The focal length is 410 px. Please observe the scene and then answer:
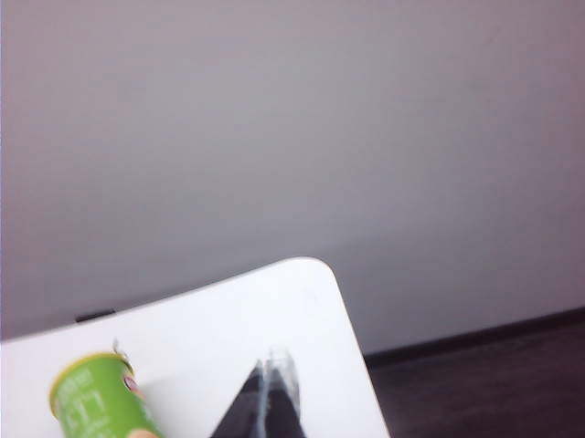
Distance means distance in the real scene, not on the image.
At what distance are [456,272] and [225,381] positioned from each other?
794 millimetres

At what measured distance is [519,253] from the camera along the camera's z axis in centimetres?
103.9

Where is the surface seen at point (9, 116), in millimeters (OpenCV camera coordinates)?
(-473, -167, 683)

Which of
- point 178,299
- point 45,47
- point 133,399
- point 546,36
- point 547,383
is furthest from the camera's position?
point 547,383

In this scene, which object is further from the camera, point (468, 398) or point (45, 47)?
point (468, 398)

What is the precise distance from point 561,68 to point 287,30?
520 millimetres

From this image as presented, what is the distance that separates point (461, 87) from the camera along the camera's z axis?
0.767 m

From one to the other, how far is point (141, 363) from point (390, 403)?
93.7 centimetres

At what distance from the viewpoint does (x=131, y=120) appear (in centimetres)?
71.5

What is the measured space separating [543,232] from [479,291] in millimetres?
217

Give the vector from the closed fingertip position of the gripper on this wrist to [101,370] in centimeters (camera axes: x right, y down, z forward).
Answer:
(-15.8, 9.3, 25.9)

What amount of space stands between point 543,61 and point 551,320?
2.728 feet

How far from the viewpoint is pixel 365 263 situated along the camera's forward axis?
0.980 metres

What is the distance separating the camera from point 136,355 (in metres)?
0.453

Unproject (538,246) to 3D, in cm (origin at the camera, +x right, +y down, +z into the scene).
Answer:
(59.7, 7.2, 103.5)

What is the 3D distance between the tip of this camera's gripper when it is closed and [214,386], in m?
0.339

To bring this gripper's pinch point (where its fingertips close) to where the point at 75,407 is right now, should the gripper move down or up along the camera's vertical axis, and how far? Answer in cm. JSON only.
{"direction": "down", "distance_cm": 11.2}

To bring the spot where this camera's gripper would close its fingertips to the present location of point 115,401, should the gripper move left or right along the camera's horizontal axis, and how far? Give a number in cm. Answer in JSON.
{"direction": "left", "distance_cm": 13.4}

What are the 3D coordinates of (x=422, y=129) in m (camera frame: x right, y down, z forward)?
(0.241, -0.171, 0.803)

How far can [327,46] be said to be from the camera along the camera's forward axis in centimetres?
69.4

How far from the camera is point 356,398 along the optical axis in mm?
367

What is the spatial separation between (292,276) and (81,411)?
0.870 feet

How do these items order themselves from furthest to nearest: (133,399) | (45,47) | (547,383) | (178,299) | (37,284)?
(547,383) > (37,284) > (45,47) > (178,299) > (133,399)

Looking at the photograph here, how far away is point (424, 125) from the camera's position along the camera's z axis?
79.9 cm

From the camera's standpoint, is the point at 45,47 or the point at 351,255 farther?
the point at 351,255

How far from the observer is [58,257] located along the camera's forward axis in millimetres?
846
